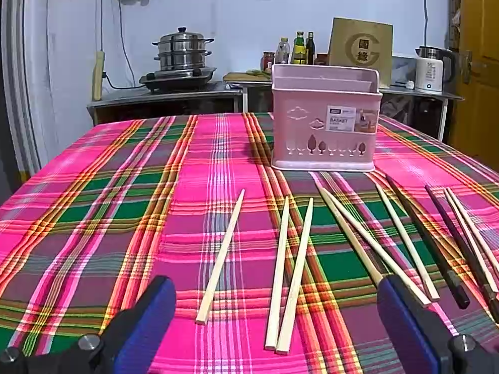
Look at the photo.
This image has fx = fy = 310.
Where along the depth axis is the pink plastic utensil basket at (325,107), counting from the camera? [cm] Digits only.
37.6
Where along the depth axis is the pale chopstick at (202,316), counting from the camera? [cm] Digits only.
18.3
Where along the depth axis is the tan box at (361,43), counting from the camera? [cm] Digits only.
119.9
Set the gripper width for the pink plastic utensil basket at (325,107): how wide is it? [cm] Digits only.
13.6
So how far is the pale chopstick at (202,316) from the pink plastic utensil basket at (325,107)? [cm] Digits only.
29.1
